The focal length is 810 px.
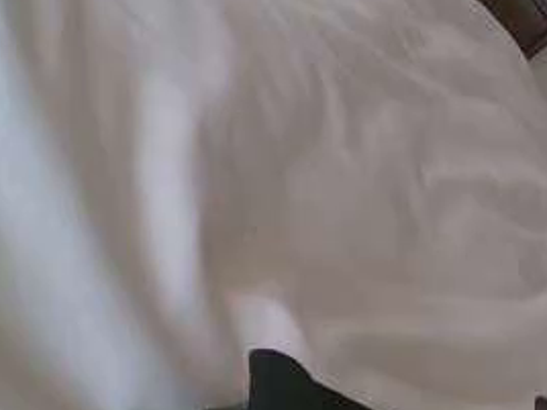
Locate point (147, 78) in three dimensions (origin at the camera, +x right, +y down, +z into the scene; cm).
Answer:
(-4.0, -4.0, 26.6)

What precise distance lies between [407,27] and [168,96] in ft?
1.590

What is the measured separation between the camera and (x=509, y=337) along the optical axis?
385mm

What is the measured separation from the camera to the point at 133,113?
244 mm

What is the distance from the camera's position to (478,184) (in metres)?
0.534

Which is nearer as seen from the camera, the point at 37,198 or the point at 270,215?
the point at 37,198

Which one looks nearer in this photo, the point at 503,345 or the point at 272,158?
the point at 272,158

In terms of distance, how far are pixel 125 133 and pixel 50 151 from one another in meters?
0.039

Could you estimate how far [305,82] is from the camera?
376 millimetres

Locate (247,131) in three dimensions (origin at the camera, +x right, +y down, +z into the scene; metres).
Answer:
(-0.009, -0.027, 0.306)

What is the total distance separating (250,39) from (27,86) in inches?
6.25

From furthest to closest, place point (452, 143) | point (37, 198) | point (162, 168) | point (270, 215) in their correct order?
point (452, 143) → point (270, 215) → point (162, 168) → point (37, 198)

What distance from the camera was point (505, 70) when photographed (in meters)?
0.981

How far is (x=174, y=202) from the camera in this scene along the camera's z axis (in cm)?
23.3

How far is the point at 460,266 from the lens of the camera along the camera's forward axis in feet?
1.346

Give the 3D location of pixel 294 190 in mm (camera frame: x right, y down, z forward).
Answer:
(9, -5, 318)

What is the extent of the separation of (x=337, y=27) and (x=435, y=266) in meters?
0.166

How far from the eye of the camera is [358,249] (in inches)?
13.18

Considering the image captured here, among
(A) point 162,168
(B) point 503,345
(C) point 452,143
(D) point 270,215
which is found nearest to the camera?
(A) point 162,168

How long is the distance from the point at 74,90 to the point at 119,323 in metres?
0.071

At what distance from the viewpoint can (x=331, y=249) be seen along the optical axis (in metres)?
0.317
